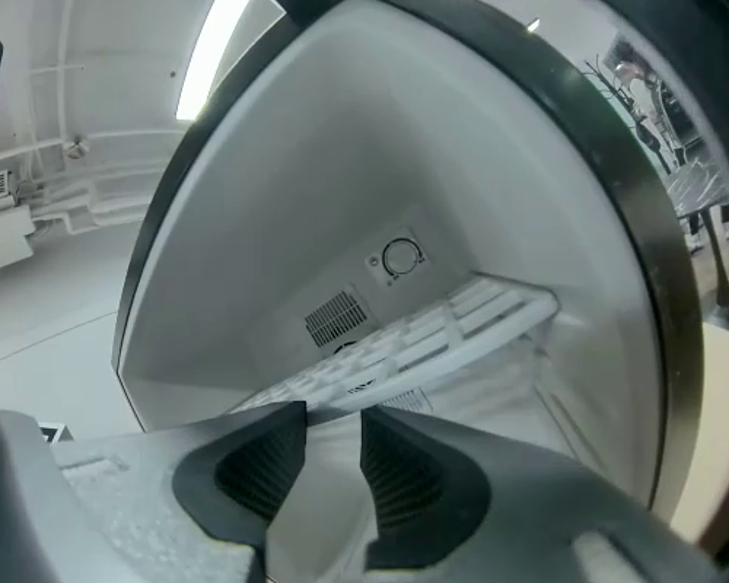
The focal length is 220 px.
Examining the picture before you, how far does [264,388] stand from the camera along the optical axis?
323 millimetres

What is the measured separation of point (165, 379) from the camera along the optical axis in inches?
7.98

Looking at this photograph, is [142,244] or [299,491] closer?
[142,244]

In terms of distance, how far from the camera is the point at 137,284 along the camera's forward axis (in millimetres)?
95

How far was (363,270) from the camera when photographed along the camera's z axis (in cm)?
26.3

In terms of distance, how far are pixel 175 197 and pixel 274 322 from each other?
265 mm

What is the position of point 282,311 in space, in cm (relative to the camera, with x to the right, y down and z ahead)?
(-12.1, 2.9, 30.6)

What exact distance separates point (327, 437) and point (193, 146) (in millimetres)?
359

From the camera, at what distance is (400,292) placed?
0.833 ft

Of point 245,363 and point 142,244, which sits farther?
point 245,363

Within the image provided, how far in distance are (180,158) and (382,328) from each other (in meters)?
0.240

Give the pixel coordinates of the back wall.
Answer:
(356, 242)

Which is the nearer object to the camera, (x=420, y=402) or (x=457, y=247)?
(x=457, y=247)

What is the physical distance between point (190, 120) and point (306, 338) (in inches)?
73.14

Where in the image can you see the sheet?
(314, 534)

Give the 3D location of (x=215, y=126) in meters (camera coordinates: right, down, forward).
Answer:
(-0.054, -0.063, 0.060)

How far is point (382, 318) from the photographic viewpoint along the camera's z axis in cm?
26.5

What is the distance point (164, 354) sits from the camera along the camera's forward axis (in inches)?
6.89

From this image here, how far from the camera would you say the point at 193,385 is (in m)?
0.232
